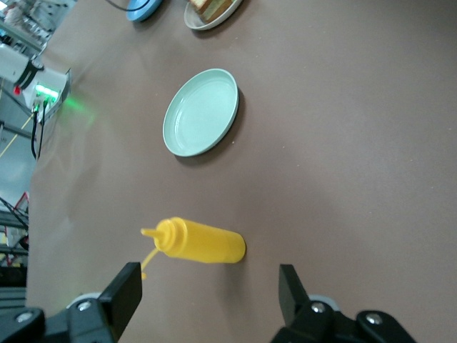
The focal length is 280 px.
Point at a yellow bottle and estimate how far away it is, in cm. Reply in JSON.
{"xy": [183, 239], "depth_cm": 32.4}
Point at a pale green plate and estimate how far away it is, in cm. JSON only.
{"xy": [201, 114], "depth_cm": 58.5}
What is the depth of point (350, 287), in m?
0.328
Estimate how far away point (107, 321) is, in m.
0.112
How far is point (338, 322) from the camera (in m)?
0.104
